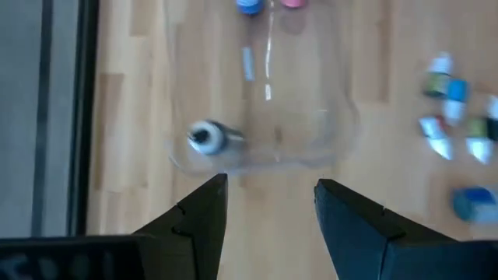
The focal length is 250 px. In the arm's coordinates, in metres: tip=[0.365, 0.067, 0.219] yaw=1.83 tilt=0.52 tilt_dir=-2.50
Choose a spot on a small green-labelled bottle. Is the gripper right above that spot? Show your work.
Small green-labelled bottle: pixel (441, 65)
Going straight down, the gripper lands at: (296, 179)
Offset right in the picture ≈ 0.180 m
Offset up in the picture ≈ 0.138 m
Picture right, in the arm's axes = (cos(yaw), sin(yaw)) = (cos(1.83), sin(1.83)) = (-0.256, 0.967)
Picture up, in the arm's axes = (-sin(yaw), cos(yaw)) = (-0.967, -0.256)
Move = offset right × picture right + offset up × picture up = 0.180 × (-0.256, 0.967) + 0.138 × (-0.967, -0.256) = (-0.180, 0.139) m
New position = tip + move = (0.365, 0.067) + (-0.180, 0.139) = (0.185, 0.206) m
Length of the move = √((-0.180)² + 0.139²) = 0.227 m
Lined up (within 0.02 m)? 0.227 ≥ 0.02, so no
